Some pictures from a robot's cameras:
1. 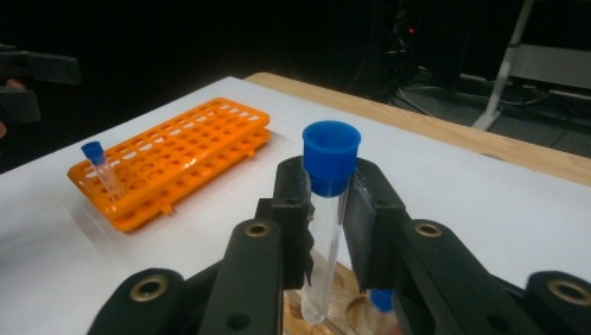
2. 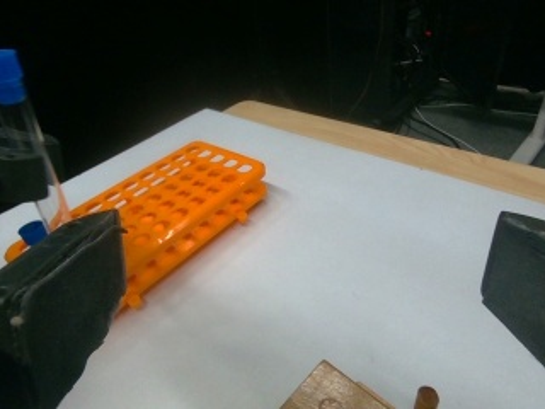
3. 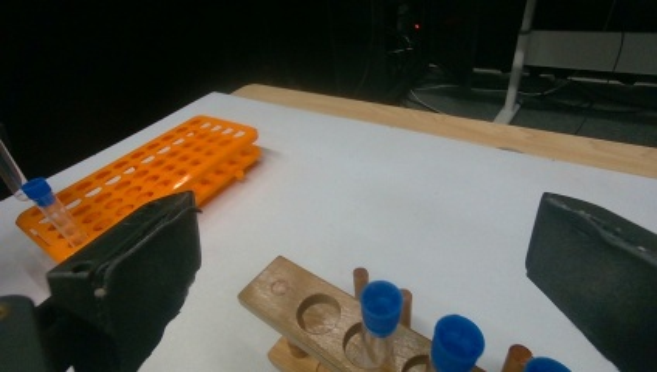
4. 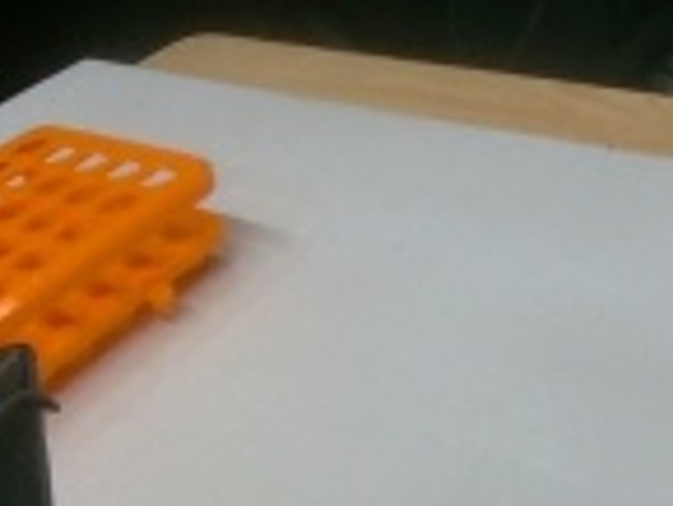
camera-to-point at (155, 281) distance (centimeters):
43
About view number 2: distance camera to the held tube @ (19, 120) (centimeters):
16
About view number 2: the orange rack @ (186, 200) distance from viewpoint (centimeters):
36
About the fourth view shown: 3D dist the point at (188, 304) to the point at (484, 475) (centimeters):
17
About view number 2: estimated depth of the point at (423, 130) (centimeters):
179
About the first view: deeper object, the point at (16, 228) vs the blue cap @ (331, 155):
point at (16, 228)
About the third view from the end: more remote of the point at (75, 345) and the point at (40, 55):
point at (40, 55)
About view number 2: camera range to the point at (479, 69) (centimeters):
161
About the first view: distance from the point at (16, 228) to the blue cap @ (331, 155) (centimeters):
46
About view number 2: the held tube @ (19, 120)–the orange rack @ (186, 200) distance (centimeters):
21
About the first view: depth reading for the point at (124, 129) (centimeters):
54
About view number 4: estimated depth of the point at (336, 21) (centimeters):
183
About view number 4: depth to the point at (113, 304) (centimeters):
42
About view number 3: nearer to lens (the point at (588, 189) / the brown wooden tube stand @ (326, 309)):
brown wooden tube stand @ (326, 309)
